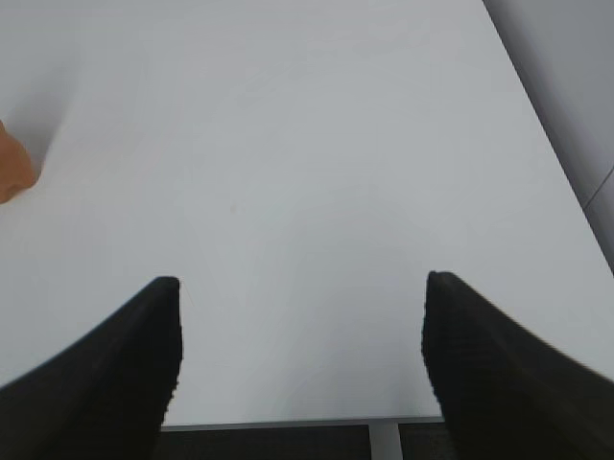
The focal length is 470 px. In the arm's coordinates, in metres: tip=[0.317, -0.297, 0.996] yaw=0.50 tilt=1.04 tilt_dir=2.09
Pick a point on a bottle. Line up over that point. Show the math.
Bottle: at (11, 167)
Going straight down, the gripper lands at: (308, 457)
Offset right in the image ~ -0.257 m
Offset up in the image ~ 0.230 m
Image right, in the arm's axes = (cos(yaw), sin(yaw)) = (cos(0.50), sin(0.50)) = (0.878, 0.479)
Image up, in the arm's axes = (-sin(yaw), cos(yaw)) = (-0.479, 0.878)
Move = offset right * image right + offset up * image up = -0.257 * (0.878, 0.479) + 0.230 * (-0.479, 0.878) = (-0.336, 0.079) m
Target = tip + move = (0.317, -0.297) + (-0.336, 0.079) = (-0.019, -0.218) m
Distance to move = sqrt((-0.336)**2 + 0.079**2) = 0.345 m
Lined up already (within 0.02 m)? 0.345 >= 0.02, so no
